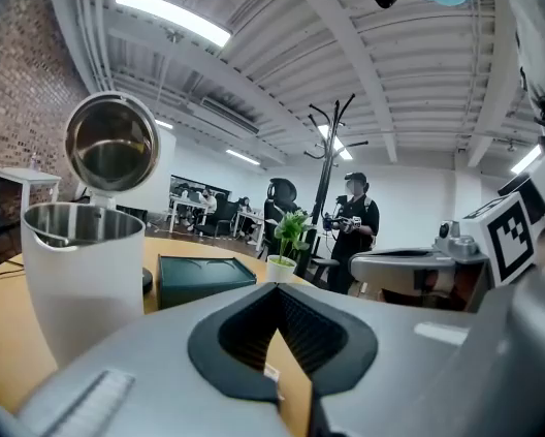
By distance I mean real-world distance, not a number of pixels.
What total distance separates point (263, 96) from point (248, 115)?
98.4 centimetres

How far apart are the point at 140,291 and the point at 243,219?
413.8cm

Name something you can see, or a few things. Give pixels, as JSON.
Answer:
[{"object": "person", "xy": [357, 223]}, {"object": "teapot", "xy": [85, 275]}]

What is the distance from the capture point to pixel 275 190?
3.771ft

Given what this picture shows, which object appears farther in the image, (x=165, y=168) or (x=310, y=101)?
(x=310, y=101)

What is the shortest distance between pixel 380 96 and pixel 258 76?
181.5 cm

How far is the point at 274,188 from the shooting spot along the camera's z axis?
1.165 meters

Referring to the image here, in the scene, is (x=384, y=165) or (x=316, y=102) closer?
(x=316, y=102)

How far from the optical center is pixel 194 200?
3449 mm

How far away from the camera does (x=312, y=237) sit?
0.800 m

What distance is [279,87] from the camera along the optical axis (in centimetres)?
202.1

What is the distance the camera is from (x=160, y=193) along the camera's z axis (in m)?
0.292

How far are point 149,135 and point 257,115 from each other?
3552 millimetres

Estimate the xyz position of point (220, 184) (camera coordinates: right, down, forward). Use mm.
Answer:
(-1680, -1085, 4775)

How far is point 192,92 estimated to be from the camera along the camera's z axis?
2.378 m

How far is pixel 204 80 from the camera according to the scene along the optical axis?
201.0 cm

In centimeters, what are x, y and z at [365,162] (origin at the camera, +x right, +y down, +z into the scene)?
(221.2, -128.9, 320.8)

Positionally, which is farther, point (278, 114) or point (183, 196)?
point (183, 196)
